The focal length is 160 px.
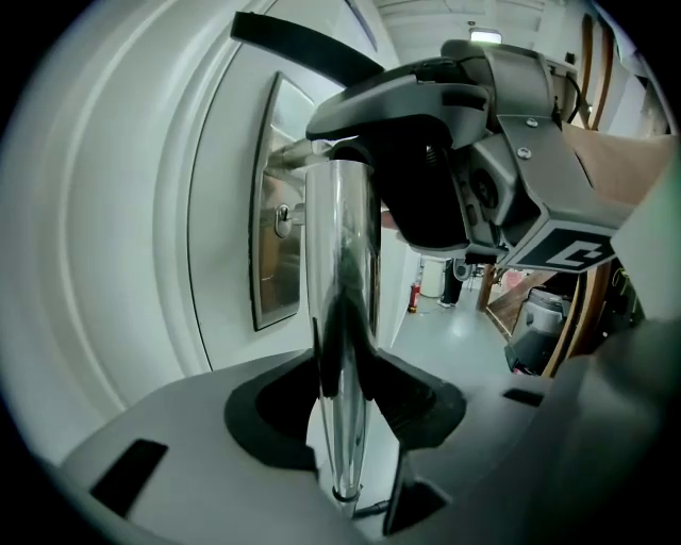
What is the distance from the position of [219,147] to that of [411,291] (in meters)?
2.521

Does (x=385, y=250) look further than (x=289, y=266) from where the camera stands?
Yes

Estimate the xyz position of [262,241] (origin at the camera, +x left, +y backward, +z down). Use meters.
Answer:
(0.084, -0.158, -0.031)

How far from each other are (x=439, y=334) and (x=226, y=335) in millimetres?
2366

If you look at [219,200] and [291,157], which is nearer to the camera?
[219,200]

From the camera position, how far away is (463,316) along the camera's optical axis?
231.8cm

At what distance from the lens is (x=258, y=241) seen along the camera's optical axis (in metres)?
0.154

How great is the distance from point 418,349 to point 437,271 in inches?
78.61

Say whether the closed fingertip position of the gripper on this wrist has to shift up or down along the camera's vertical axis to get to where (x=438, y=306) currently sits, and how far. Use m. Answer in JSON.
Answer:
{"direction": "down", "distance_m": 0.585}

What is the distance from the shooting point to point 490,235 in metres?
0.071

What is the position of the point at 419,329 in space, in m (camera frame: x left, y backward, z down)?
(-1.038, -1.957, 0.784)

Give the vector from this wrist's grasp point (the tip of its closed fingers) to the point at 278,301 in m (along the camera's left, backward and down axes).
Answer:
(0.087, -0.079, -0.015)

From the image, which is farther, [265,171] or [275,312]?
[275,312]

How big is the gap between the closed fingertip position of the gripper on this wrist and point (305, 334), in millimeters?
181

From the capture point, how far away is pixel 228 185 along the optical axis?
0.403ft

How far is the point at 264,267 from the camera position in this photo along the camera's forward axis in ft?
0.544

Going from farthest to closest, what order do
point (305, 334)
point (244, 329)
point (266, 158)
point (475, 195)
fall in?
1. point (305, 334)
2. point (244, 329)
3. point (266, 158)
4. point (475, 195)

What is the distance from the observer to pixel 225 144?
0.351 ft

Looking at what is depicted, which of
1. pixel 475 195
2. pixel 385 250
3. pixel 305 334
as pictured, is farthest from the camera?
pixel 385 250

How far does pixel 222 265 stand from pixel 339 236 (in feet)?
0.428

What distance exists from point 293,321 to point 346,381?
0.174 m

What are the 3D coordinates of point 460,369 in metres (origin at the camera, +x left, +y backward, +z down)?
(-1.236, -1.300, 1.038)

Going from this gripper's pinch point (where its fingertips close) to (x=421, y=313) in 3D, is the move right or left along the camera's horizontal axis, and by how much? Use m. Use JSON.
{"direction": "right", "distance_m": 1.258}

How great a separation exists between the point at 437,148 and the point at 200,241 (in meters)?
0.199

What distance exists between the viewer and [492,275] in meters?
2.568

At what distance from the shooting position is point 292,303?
0.694 ft

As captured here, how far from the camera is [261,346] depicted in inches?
7.28
